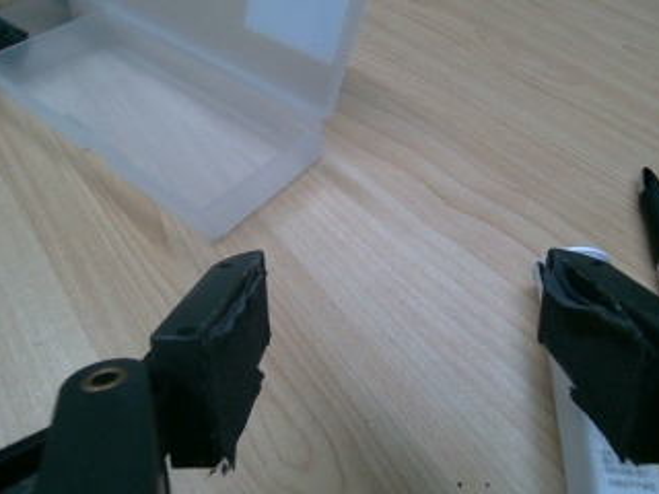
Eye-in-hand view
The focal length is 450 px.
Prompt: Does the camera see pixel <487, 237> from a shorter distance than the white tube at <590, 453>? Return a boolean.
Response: False

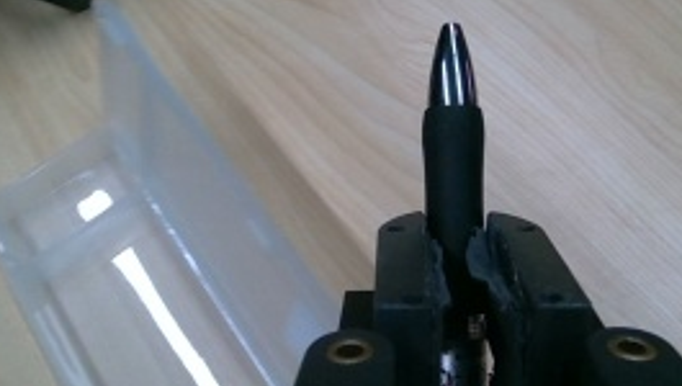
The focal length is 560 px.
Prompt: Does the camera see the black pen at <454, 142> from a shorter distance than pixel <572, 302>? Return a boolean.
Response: False

